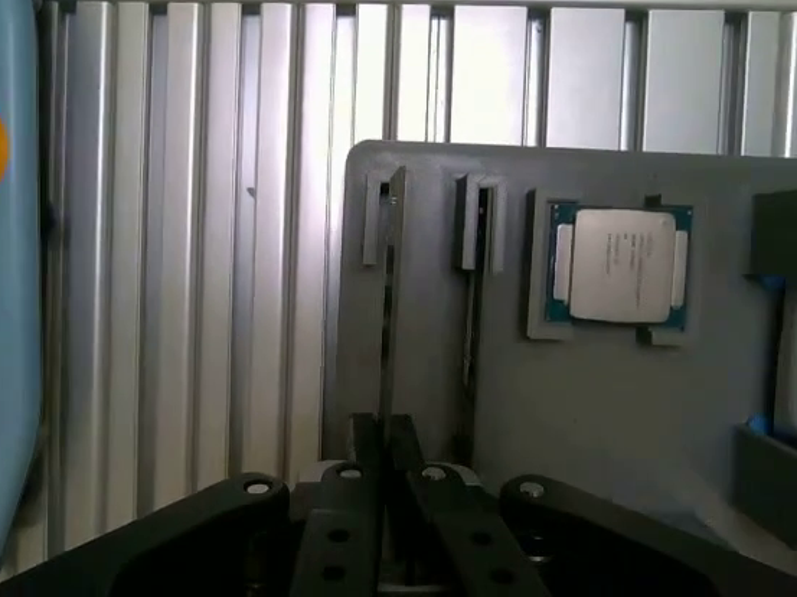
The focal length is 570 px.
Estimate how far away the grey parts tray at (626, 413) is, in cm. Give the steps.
Real span ≈ 17.2 cm
Edge pixels: (341, 303), (773, 345)
Span in the image = sqrt((773 - 341)^2 + (345 - 303)^2) = 434 px
Depth = focal length * real span / span in the image = 570 * 17.2 / 434 = 22.6 cm
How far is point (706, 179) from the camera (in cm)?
22.4
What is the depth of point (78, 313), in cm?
24.6
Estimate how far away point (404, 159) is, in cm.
23.0
